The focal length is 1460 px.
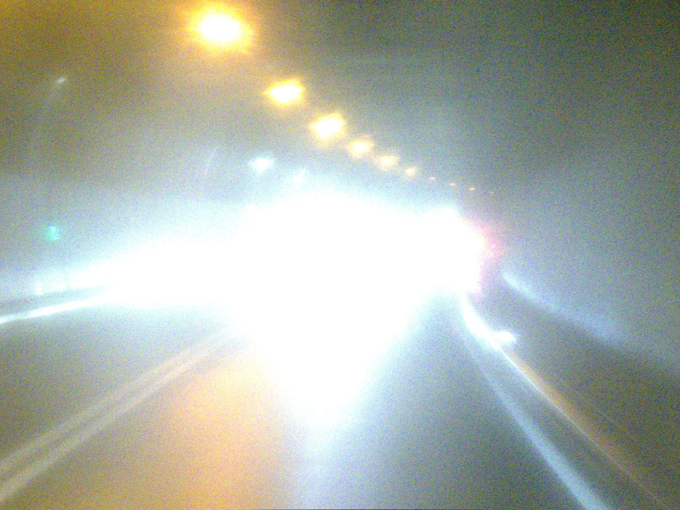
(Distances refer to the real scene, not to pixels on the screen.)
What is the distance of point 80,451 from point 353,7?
14.2 m

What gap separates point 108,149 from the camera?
35793 mm

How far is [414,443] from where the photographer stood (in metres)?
10.7

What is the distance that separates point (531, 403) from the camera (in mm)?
13171

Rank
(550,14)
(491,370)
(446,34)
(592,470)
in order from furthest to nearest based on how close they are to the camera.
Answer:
1. (446,34)
2. (550,14)
3. (491,370)
4. (592,470)

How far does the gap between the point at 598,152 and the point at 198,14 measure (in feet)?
23.1

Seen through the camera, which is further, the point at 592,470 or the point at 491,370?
the point at 491,370

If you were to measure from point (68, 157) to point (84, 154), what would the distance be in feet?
5.12

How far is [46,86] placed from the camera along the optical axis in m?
28.7

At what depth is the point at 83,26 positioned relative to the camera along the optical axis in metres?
24.6

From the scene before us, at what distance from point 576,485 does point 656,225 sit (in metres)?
7.52

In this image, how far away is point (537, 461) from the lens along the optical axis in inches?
387

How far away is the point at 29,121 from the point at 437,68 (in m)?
8.74

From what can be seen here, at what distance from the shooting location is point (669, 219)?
50.4 feet

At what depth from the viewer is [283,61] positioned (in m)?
29.3

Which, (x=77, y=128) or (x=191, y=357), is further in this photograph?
(x=77, y=128)

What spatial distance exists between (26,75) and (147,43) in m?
2.31

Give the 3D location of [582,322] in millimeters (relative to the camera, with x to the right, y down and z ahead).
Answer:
(3542, 983, 21287)

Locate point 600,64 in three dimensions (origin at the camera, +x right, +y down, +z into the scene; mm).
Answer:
(3385, -2451, 18860)

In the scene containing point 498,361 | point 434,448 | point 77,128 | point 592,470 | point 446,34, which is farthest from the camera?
point 77,128

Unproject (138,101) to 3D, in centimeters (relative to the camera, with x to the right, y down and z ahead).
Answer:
(-501, -377, 3620)

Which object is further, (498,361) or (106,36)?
(106,36)

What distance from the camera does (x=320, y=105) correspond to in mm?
40390
